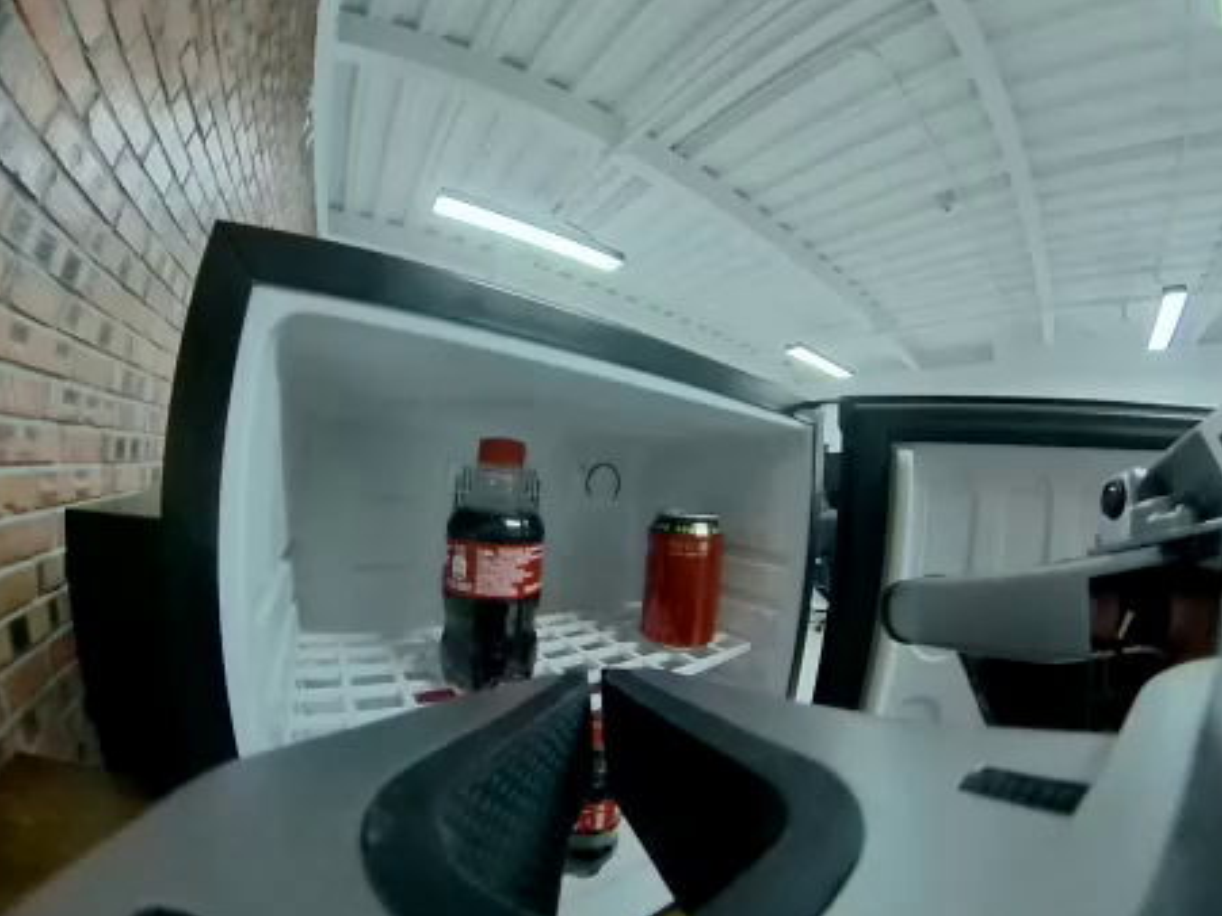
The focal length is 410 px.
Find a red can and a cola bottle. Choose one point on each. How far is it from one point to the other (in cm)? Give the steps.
Red can: at (681, 581), depth ~ 31.5 cm
Cola bottle: at (491, 562), depth ~ 22.2 cm
Offset in the image plane ~ 13.5 cm
Depth offset = 31.5 - 22.2 = 9.3 cm
Straight-line distance = sqrt(offset in the image plane**2 + depth offset**2) = sqrt(13.5**2 + 9.3**2) = 16.4 cm
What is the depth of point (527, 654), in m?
0.237
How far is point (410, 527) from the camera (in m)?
0.334
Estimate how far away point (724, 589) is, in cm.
36.5
